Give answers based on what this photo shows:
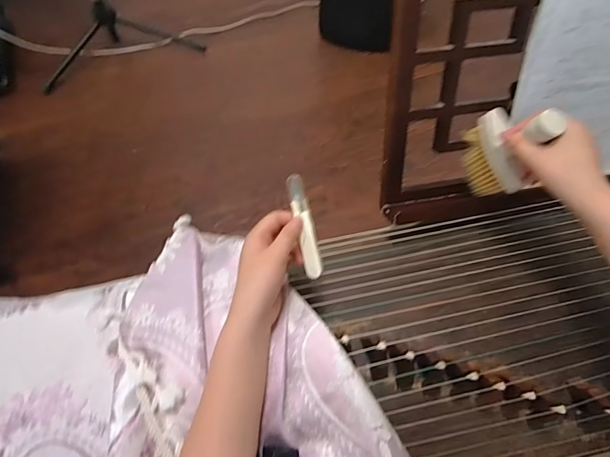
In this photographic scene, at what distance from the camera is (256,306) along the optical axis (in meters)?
0.35

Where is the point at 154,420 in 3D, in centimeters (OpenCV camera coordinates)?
(-14.2, 18.2, 35.8)

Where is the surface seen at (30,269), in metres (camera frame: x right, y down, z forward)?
(-0.610, 0.091, 0.839)

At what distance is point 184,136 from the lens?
1.05 m

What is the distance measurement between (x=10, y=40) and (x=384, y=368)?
4.492 feet

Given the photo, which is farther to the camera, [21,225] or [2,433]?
[21,225]

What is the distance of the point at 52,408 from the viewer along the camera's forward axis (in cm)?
38.3

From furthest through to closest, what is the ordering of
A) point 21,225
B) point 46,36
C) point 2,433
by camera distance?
1. point 46,36
2. point 21,225
3. point 2,433

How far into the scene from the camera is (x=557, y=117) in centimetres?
38.6

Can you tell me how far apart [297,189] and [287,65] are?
3.230ft

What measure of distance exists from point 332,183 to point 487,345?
0.59 meters

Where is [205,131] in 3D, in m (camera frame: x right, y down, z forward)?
(-0.282, -0.275, 1.068)

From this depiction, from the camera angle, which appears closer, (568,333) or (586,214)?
(586,214)

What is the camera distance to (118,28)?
125.3 centimetres

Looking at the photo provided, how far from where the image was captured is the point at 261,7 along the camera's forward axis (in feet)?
4.67

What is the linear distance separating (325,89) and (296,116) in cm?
14.3

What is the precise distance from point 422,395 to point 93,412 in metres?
0.34

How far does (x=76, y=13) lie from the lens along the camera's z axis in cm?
152.7

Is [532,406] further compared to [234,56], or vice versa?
[234,56]

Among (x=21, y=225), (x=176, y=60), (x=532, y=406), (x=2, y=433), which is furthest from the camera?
(x=176, y=60)

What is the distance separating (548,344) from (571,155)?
21.1 cm

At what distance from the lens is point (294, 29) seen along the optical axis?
1313 millimetres

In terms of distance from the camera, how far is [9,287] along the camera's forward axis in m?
0.82
